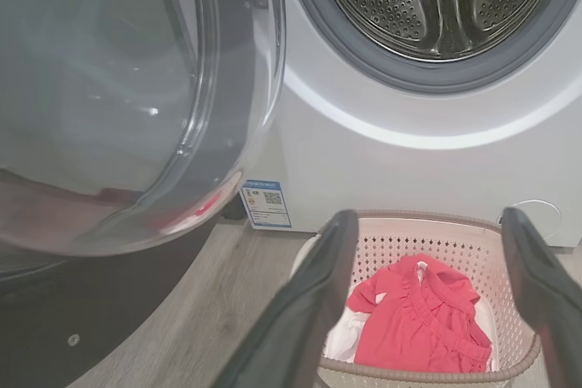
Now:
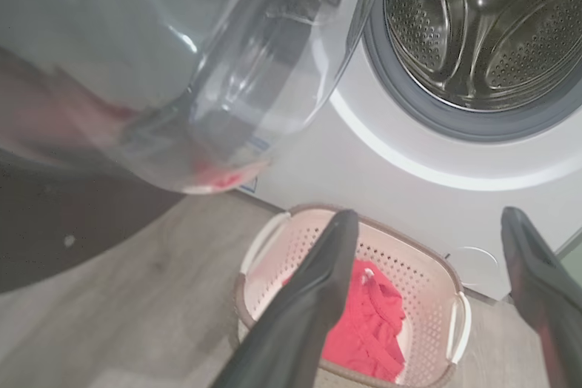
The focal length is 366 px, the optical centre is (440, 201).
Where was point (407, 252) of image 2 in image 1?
[454, 230]
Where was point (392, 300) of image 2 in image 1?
[457, 285]
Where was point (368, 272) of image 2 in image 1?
[421, 264]
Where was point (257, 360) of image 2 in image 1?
on the gripper
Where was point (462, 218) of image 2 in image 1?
[499, 175]
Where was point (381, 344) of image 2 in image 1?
[458, 334]
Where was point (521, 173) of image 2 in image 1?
[543, 101]
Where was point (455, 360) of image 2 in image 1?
hidden
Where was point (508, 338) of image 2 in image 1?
out of view
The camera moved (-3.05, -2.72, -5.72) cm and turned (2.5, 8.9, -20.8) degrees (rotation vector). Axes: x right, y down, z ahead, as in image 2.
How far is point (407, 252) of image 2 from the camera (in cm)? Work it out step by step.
In image 1: (454, 230)
Lens distortion: small
Without the rotation = (454, 230) rotated by (-2.5, -8.9, 20.8) degrees = (384, 239)
Disparity in x = 384 − 407 = -23 px
Pixels from centre = 384 − 440 = -56 px
Depth = (focal length × move right − pixels from centre × move ahead) ÷ disparity = (366 × (-3.05) − (-56) × (-5.72)) ÷ (-23) = (-1116.3 − 320.32) ÷ (-23) = -1436.62 ÷ (-23) = 62.5 cm
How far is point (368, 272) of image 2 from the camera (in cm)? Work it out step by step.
In image 1: (421, 264)
Lens distortion: small
Without the rotation = (421, 264) rotated by (-2.5, -8.9, 20.8) degrees = (339, 260)
Disparity in x = 339 − 368 = -29 px
Pixels from centre = 339 − 440 = -101 px
Depth = (focal length × move right − pixels from centre × move ahead) ÷ disparity = (366 × (-3.05) − (-101) × (-5.72)) ÷ (-29) = (-1116.3 − 577.72) ÷ (-29) = -1694.02 ÷ (-29) = 58.4 cm
